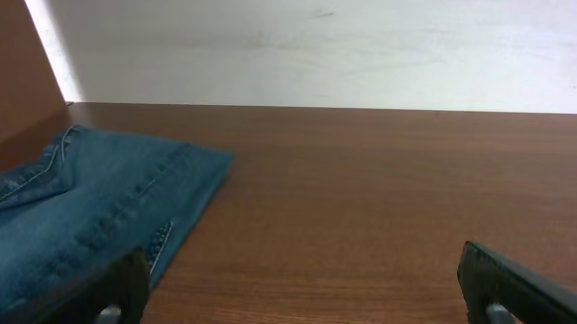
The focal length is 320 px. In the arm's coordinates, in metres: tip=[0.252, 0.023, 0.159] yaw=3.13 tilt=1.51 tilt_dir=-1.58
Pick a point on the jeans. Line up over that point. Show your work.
Jeans: pixel (110, 195)
Going straight down, the gripper lands: below the image
Error right in the image ≈ -0.199 m
Error up in the image ≈ 0.189 m
Image right, in the arm's axes = (cos(yaw), sin(yaw)) = (cos(3.13), sin(3.13)) = (-1.000, 0.012)
Image up, in the arm's axes = (-sin(yaw), cos(yaw)) = (-0.012, -1.000)
Move = error right × image right + error up × image up = -0.199 × (-1.000, 0.012) + 0.189 × (-0.012, -1.000) = (0.197, -0.191) m
Goal = tip + move = (0.252, 0.023) + (0.197, -0.191) = (0.449, -0.168) m
Distance to move = √(0.197² + (-0.191)²) = 0.274 m
Lined up to begin with (within 0.02 m)? 0.274 ≥ 0.02, so no
